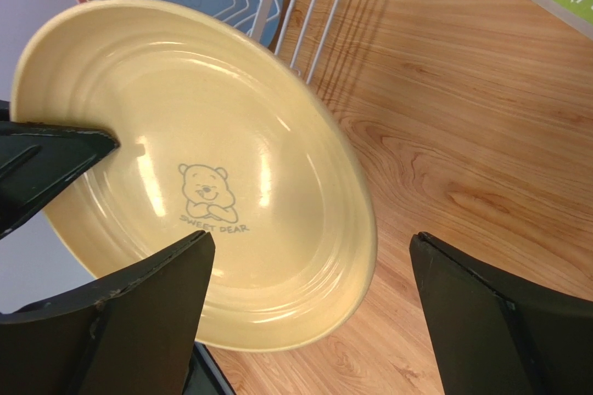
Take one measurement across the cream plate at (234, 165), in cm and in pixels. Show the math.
Real size ≈ 18.7 cm
Edge pixels: (19, 61), (370, 281)
Apparent size = √((370 - 19)² + (281 - 61)²) = 414 px
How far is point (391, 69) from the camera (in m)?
0.33
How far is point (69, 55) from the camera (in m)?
0.16
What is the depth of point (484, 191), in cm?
27.0
